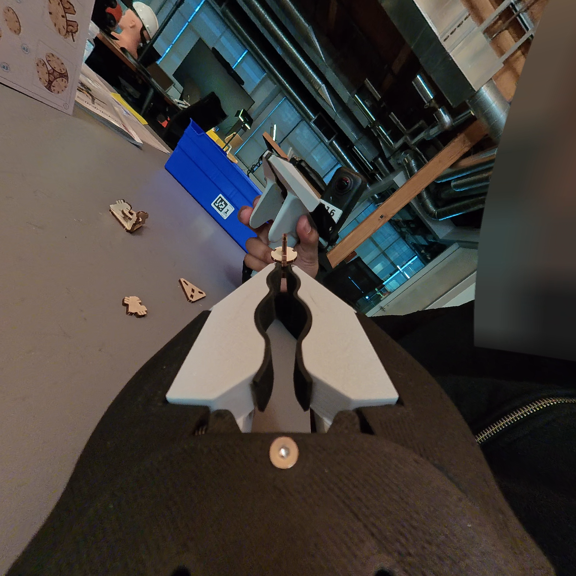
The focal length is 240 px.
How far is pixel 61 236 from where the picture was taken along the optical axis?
6.37 inches

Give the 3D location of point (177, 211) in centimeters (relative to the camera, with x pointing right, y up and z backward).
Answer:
(-16.6, 11.6, -36.4)

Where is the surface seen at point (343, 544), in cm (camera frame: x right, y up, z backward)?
(0.9, -4.2, -3.9)

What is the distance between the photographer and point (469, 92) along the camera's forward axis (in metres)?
2.066

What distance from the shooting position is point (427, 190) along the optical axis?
12.485 feet

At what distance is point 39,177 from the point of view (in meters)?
0.185

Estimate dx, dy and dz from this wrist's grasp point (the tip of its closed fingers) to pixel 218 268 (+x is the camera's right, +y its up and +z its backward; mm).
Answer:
(-95, 12, -180)

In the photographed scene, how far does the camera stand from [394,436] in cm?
5.7

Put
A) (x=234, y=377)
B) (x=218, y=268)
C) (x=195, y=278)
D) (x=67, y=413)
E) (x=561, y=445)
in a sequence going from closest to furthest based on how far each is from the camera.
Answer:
(x=234, y=377)
(x=67, y=413)
(x=561, y=445)
(x=195, y=278)
(x=218, y=268)

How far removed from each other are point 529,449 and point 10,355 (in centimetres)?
30.4

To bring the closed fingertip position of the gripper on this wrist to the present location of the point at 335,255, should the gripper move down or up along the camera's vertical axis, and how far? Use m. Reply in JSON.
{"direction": "up", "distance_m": 0.384}

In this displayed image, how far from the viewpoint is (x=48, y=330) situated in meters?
0.116

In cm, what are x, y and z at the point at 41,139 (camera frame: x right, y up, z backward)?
(-22.5, 13.5, -22.1)

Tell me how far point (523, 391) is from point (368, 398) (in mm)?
224

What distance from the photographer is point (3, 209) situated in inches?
5.61

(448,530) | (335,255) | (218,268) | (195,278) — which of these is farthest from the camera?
(335,255)

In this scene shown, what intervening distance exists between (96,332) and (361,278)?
8.867 ft

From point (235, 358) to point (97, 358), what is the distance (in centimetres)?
9.7

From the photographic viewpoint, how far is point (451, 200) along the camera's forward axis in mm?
3688

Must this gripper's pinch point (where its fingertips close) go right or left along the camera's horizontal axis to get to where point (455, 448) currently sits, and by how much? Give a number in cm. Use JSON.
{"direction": "right", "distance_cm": 3.8}

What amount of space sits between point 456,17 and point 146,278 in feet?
10.156

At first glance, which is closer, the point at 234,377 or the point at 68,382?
the point at 234,377

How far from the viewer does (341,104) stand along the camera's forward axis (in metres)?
4.685

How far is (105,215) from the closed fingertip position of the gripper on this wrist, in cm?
18.2

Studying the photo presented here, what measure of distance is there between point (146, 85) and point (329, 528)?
2.876 metres

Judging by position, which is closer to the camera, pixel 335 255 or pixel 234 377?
pixel 234 377

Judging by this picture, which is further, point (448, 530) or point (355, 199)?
point (355, 199)
